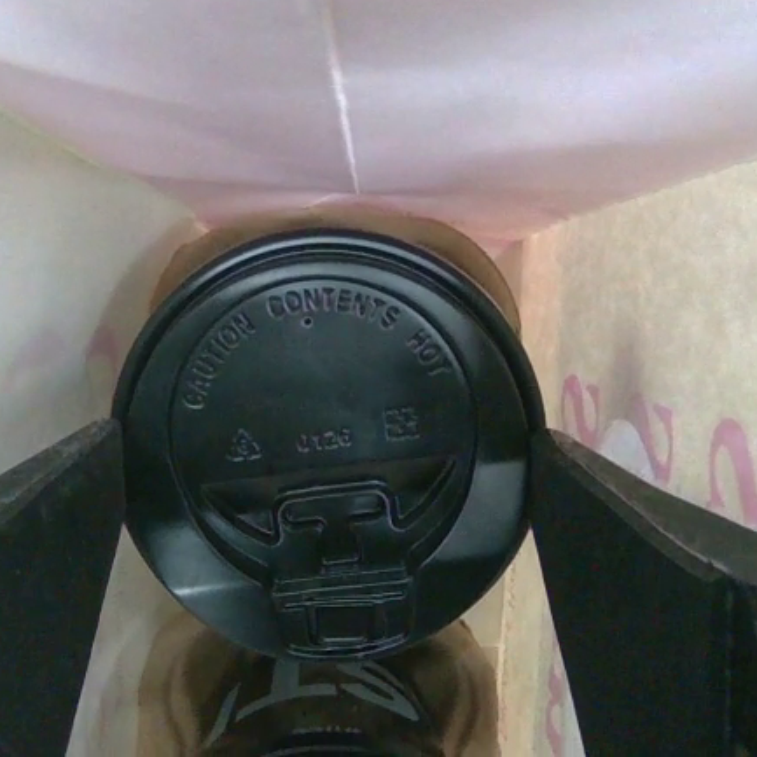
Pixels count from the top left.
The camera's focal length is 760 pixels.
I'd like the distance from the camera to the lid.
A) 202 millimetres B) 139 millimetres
B)
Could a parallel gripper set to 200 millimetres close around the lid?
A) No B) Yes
B)
